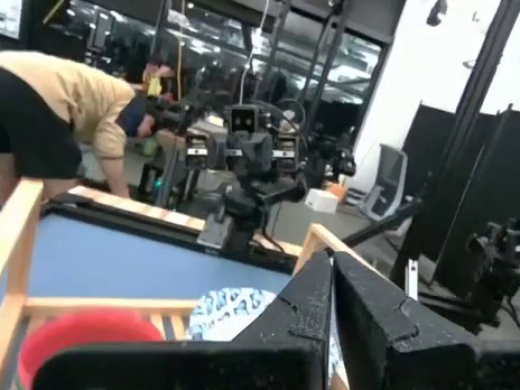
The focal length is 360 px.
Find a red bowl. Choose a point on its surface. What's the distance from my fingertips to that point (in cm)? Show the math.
Where the fingertips would meet: pixel (331, 269), depth: about 11.0 cm
Red bowl: pixel (104, 325), depth: about 36.7 cm
Ahead = object depth - fingertip depth = 36.7 - 11.0 = 25.7 cm
Right of the fingertips: about -20.7 cm
Down from the fingertips: about 10.3 cm
Distance = sqrt(ahead^2 + right^2 + down^2) = sqrt(25.7^2 + (-20.7)^2 + 10.3^2) = 34.6 cm
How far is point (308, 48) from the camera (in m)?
3.488
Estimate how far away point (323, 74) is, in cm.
356.0
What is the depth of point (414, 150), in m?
4.085
